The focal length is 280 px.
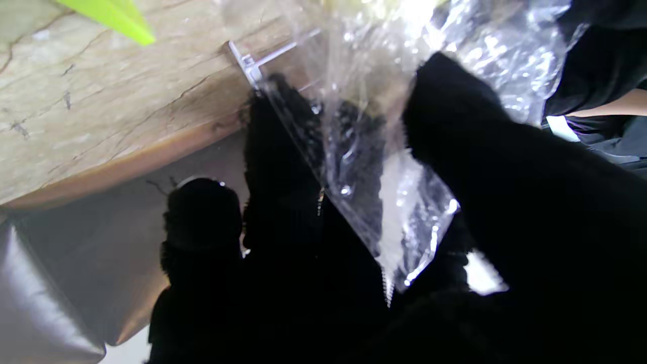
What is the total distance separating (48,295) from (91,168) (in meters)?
0.17

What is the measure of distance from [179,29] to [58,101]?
0.383 ft

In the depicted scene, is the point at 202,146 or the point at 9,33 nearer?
the point at 9,33

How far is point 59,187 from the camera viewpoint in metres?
0.36

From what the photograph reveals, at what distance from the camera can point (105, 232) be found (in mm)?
375

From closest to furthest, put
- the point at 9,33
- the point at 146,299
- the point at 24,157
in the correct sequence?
the point at 9,33 < the point at 24,157 < the point at 146,299

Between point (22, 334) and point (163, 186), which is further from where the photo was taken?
point (163, 186)

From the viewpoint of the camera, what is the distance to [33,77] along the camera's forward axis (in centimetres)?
18.3

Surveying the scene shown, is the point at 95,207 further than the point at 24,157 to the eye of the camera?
Yes

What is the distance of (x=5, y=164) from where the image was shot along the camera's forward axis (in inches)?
10.40

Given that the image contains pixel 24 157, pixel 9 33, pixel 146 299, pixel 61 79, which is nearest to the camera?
pixel 9 33

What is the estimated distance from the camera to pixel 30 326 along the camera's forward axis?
0.31 m

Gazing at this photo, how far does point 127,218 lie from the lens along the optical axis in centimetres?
39.3

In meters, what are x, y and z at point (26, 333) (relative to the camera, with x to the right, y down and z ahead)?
(-0.340, 0.175, 0.308)

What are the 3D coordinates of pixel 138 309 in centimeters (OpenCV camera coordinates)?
(-24.4, 16.9, 36.1)

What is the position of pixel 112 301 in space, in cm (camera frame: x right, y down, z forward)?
(-27.2, 15.5, 35.4)

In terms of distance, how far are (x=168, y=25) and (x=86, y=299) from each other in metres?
0.35

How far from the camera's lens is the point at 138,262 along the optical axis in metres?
0.38

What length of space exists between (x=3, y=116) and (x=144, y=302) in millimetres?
267

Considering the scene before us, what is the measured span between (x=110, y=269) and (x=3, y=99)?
0.26m

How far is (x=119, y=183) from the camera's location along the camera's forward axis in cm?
40.1

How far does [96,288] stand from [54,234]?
0.290 ft

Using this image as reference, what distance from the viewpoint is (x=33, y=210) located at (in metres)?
0.35
